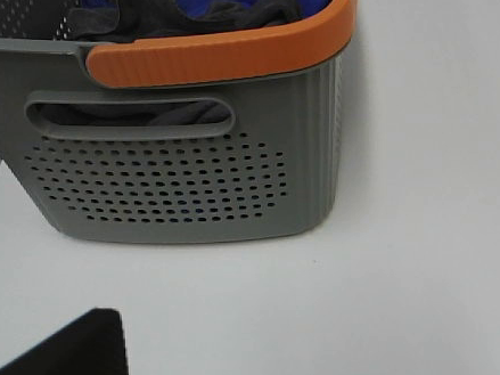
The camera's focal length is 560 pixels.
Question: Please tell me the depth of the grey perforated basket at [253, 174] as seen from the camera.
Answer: about 38.0 cm

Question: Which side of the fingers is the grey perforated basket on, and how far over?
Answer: 4.8 cm to the left

